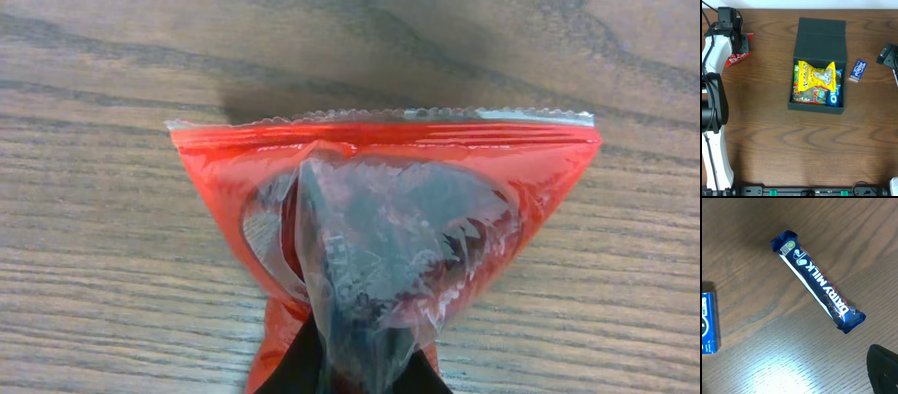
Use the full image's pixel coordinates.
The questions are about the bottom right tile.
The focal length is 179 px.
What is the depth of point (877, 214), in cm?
23.5
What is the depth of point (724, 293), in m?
0.243
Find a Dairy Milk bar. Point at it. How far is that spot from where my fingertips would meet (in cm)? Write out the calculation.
Where the fingertips would meet: pixel (776, 359), depth ≈ 9.5 cm
Dairy Milk bar: pixel (818, 281), depth ≈ 20.9 cm
Ahead = object depth - fingertip depth = 20.9 - 9.5 = 11.4 cm
Right of the fingertips ≈ 4.9 cm
Down from the fingertips ≈ -4.9 cm
Distance = √(ahead² + right² + down²) = √(11.4² + 4.9² + (-4.9)²) = 13.3 cm
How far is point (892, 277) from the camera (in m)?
0.235
